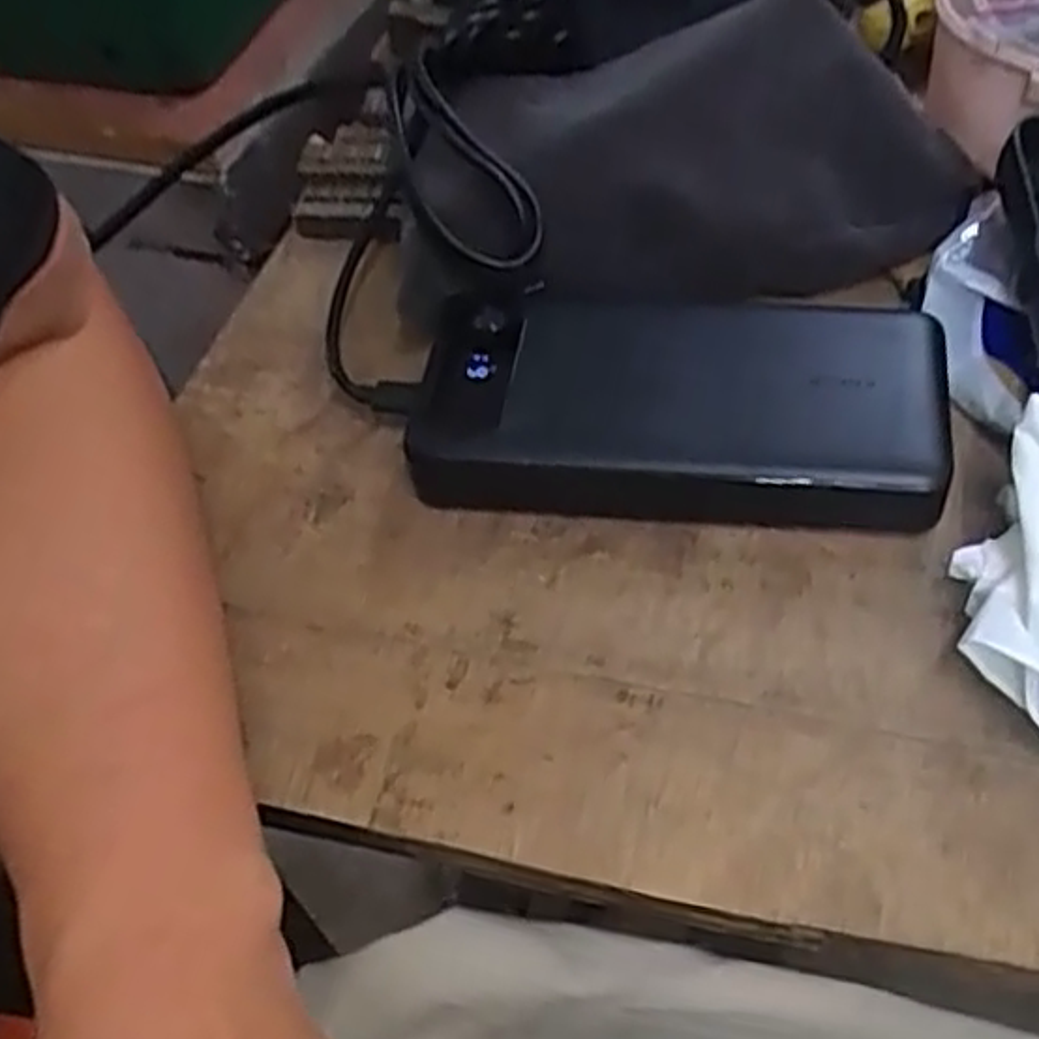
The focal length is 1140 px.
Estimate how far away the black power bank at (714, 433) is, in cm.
34.4
